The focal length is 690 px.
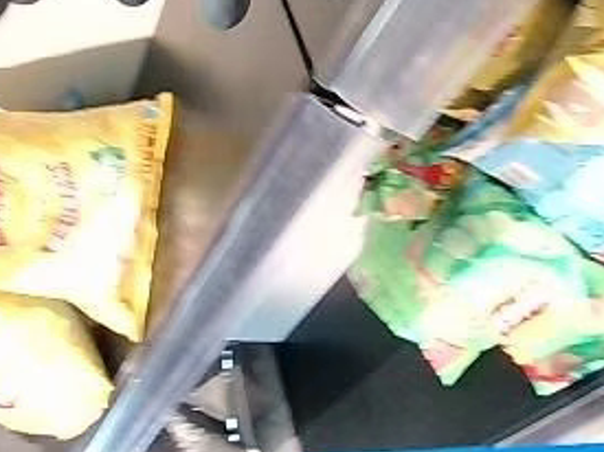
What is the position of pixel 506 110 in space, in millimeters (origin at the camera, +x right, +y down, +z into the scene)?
(146, -88, 570)

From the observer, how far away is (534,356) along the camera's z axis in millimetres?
753

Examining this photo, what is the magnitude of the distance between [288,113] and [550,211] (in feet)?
1.270

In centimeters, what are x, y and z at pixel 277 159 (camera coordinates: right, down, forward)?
(-1.2, -3.3, 35.2)

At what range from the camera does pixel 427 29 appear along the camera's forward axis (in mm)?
306

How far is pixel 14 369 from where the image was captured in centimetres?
63.8

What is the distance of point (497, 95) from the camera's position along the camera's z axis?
1.966 feet

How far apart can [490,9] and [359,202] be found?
480 mm

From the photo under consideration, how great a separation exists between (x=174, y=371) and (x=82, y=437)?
16.6cm

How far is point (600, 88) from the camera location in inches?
20.96

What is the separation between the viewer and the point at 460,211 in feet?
2.337

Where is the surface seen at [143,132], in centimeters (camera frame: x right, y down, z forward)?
(-13.2, -7.9, 57.7)

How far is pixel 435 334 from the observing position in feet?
2.523

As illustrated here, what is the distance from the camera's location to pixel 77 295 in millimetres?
574

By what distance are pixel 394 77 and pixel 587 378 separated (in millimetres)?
539

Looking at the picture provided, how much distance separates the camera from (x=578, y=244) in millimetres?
694
